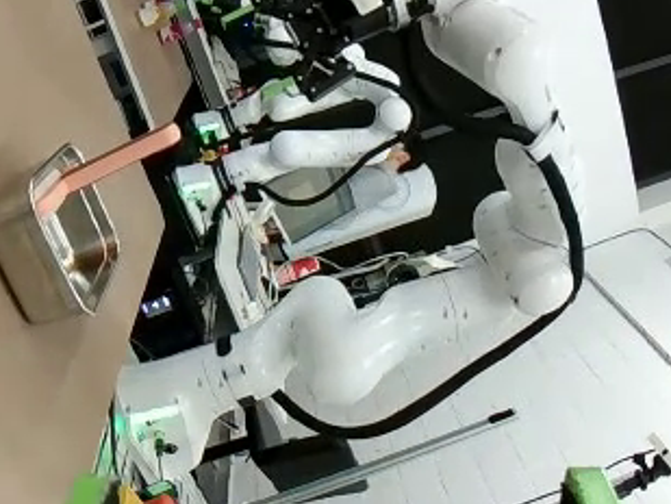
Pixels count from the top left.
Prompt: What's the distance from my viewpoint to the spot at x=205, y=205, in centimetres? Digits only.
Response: 231.1

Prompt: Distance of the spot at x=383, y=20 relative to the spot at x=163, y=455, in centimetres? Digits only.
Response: 74.3

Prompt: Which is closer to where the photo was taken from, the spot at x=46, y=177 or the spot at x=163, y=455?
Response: spot at x=46, y=177

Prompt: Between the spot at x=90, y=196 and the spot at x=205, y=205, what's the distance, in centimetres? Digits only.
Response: 155.7

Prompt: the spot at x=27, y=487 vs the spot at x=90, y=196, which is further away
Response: spot at x=90, y=196

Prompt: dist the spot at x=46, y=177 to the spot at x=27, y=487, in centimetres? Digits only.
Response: 26.4

